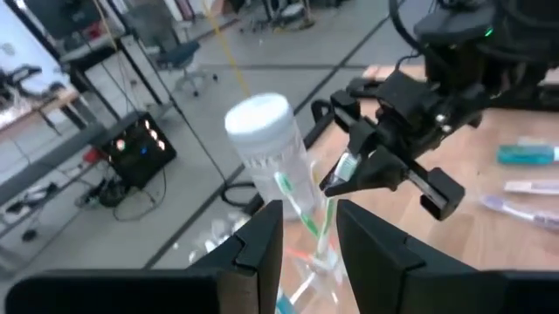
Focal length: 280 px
point (44, 167) distance from lens (feet): 6.8
camera depth of point (100, 85) (feet): 9.6
direct distance point (441, 23)–point (18, 143) (feet): 10.1
line length point (44, 167) to point (100, 85) (feet): 3.9
point (104, 122) distance from viewpoint (feet): 8.2
point (56, 230) farther than point (441, 23) by (feet): 6.7
estimated depth of point (85, 175) (feet): 8.3
